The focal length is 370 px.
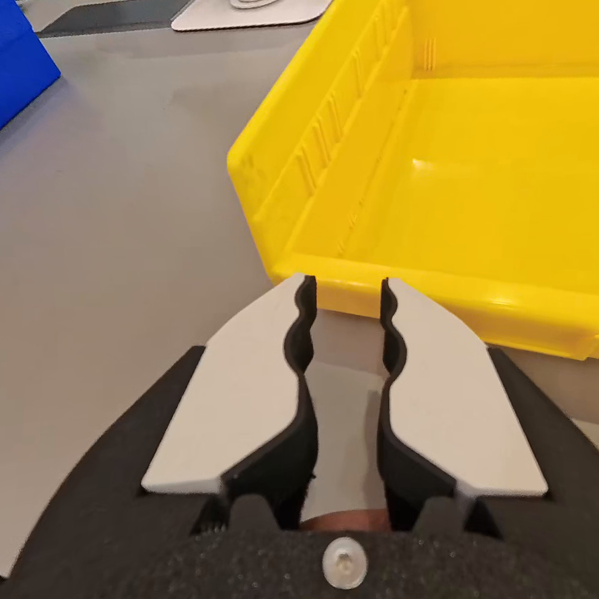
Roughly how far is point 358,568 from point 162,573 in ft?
0.085

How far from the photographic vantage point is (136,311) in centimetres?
26.0

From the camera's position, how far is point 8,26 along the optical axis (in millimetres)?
473

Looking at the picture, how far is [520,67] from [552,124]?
0.248 feet

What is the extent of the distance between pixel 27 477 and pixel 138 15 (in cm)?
66.4

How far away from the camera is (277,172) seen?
166mm

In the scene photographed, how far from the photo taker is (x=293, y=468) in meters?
0.071

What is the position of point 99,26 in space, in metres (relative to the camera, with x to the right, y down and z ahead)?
(-0.294, -0.415, 0.621)

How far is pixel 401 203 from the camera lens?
0.246 meters

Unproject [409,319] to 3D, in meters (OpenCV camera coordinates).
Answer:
(0.032, 0.006, 0.099)

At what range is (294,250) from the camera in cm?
18.3

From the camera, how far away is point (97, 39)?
0.589 m

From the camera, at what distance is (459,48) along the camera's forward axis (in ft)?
0.986

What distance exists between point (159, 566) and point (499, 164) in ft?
0.921

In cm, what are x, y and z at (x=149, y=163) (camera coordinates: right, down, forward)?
(-13.1, -12.4, 36.2)

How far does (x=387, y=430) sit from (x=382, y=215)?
0.647 feet

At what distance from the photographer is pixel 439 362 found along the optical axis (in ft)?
0.275
